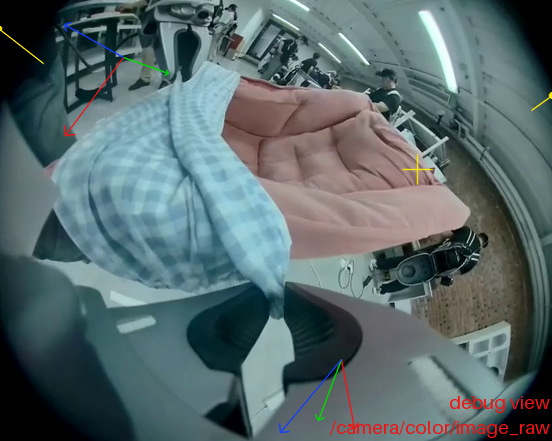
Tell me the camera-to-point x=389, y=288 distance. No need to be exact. 126 centimetres
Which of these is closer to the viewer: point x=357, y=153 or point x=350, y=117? point x=357, y=153
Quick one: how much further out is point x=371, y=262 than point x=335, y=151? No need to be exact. 125 centimetres
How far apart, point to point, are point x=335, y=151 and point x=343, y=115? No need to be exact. 19 centimetres
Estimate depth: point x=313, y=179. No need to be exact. 35 centimetres
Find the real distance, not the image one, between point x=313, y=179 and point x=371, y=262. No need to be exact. 197 centimetres
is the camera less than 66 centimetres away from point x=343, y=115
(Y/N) Y
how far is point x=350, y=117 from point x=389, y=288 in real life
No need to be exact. 193 centimetres
